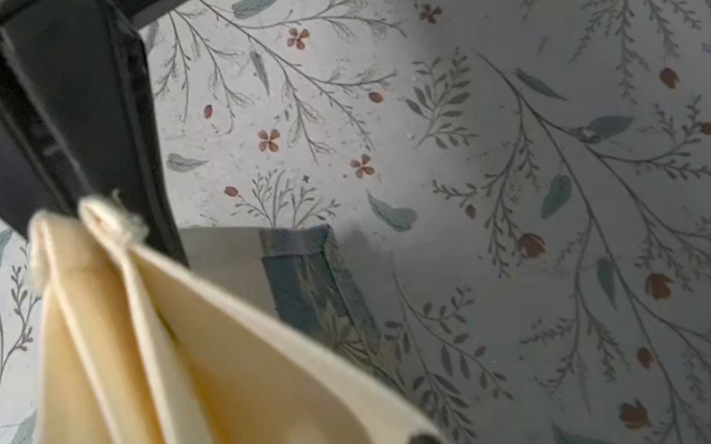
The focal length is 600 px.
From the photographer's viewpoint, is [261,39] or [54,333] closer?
[54,333]

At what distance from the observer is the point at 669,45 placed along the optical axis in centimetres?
35.3

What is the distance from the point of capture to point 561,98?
351mm

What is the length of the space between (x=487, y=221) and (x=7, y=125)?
10.88 inches

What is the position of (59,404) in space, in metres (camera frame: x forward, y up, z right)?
(0.093, -0.028, -0.048)

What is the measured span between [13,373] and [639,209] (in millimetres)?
348

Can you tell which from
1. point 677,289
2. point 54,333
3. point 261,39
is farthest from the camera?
point 261,39

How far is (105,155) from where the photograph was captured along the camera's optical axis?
0.106 meters

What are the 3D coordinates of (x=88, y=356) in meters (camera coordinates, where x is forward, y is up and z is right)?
(0.091, -0.020, -0.042)

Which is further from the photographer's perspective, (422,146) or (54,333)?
(422,146)

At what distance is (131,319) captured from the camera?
9.9 centimetres

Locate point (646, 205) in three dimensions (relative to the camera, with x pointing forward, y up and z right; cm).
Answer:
(34.3, 1.1, 13.2)

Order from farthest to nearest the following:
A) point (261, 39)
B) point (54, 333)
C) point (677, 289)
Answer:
point (261, 39), point (677, 289), point (54, 333)

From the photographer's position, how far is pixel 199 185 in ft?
1.155

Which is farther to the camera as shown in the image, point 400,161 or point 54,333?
point 400,161

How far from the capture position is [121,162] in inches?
4.27

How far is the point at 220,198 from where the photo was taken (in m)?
0.350

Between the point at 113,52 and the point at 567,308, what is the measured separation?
28.0cm

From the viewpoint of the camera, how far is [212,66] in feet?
1.188

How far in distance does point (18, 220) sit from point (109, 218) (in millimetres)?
22

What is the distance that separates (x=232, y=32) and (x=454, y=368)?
21.5 centimetres

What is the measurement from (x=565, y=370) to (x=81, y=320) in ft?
0.921

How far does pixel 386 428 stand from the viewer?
10.4 centimetres
